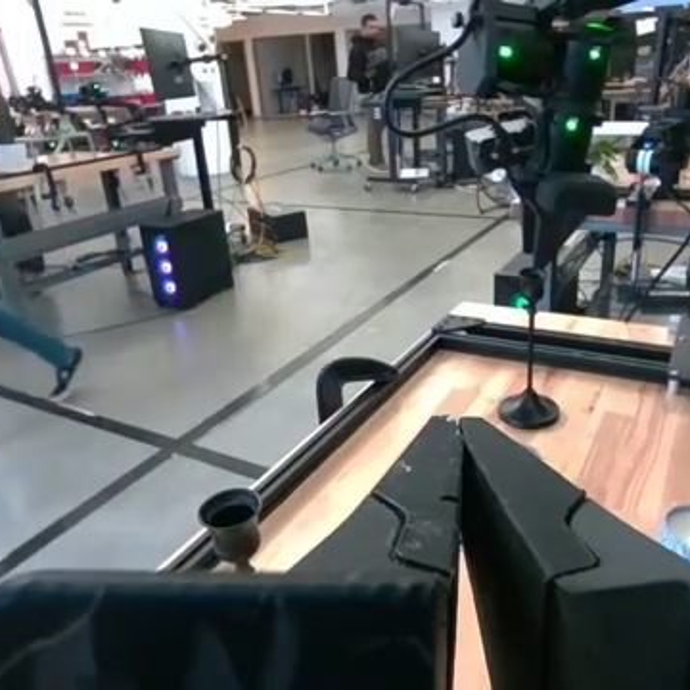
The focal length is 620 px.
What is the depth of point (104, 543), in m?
1.884
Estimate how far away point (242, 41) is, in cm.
511.8
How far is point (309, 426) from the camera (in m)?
2.459
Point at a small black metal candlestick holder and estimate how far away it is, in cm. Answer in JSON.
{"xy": [232, 506], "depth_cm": 33.1}
